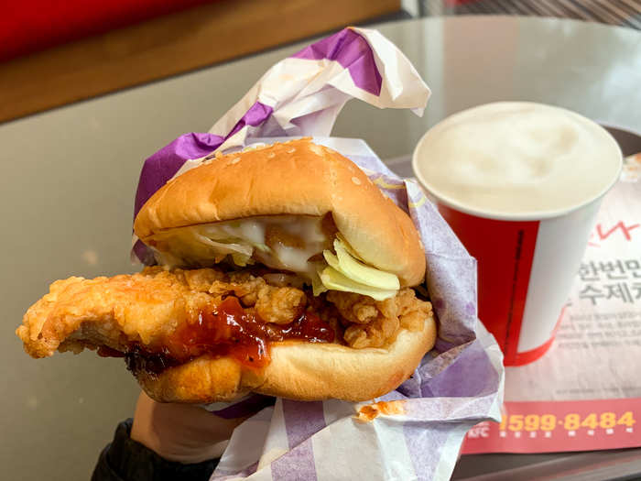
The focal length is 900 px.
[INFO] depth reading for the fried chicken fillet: 334 mm.
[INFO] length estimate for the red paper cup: 112 mm.
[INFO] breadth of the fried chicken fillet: 86 mm.
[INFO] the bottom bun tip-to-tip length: 105 mm.
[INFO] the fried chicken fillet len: 145 mm.
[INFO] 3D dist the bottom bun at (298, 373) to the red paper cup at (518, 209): 115 mm.
